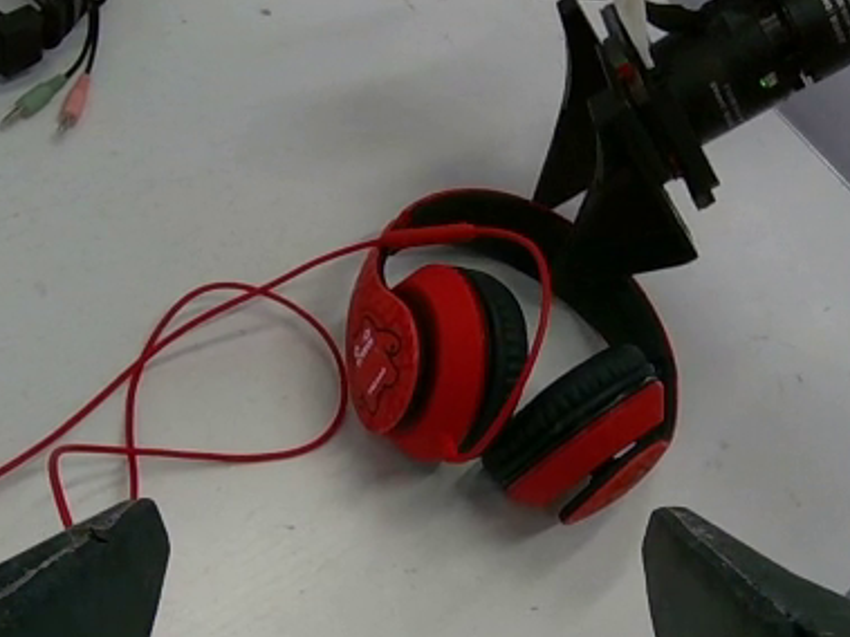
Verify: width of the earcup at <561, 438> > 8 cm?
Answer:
no
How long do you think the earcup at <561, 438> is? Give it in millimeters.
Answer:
84 mm
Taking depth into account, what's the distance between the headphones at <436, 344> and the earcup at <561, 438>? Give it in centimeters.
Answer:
6.6 cm
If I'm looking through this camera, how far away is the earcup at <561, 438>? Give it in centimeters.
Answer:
37.0 cm
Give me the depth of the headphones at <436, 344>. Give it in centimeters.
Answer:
36.2 cm
